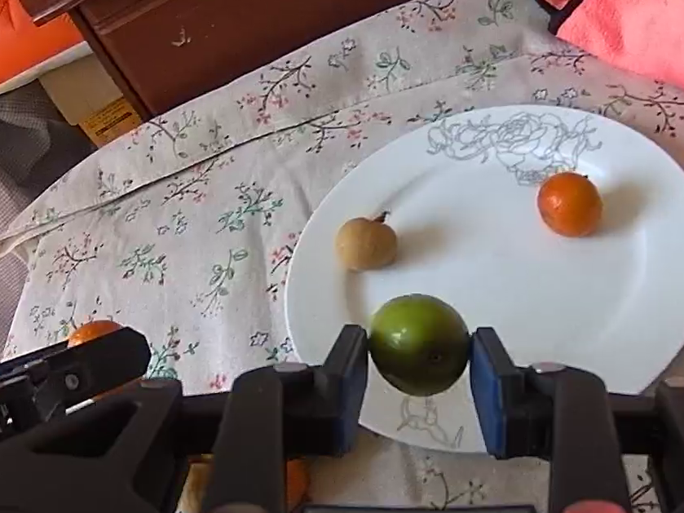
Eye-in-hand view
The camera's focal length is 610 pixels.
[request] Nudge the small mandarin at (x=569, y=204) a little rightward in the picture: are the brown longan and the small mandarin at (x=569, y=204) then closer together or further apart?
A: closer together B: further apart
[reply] B
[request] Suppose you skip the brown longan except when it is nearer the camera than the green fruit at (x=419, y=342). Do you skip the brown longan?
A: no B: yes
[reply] B
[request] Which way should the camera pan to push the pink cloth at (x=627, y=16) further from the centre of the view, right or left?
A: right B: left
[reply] B
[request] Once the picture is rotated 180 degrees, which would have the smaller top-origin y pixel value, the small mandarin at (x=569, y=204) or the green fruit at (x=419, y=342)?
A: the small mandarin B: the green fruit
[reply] B
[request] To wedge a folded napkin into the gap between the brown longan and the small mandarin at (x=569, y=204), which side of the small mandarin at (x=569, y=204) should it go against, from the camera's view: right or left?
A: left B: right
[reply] A
